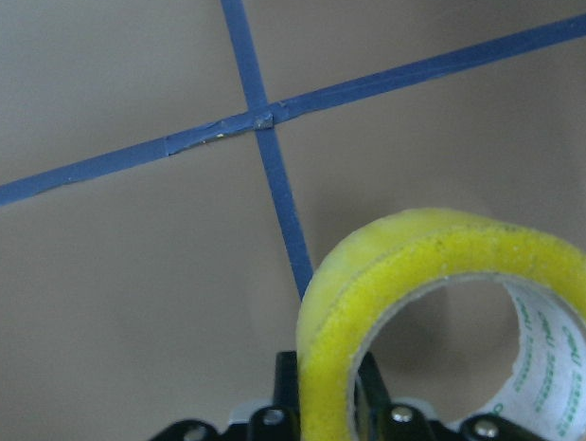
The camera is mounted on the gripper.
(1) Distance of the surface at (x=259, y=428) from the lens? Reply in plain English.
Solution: Roughly 0.109 m.
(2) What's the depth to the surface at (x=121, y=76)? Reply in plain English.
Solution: It's roughly 0.215 m from the lens.
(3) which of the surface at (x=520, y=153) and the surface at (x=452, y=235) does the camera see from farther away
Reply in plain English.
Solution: The surface at (x=520, y=153), by depth.
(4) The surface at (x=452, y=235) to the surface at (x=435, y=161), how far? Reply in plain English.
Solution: Roughly 0.090 m in a straight line.
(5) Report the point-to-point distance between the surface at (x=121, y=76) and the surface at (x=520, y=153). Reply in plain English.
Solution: Around 0.196 m.
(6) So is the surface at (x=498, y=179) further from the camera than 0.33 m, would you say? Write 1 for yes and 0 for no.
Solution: 0
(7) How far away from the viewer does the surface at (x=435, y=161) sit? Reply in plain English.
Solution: Its depth is about 0.212 m.
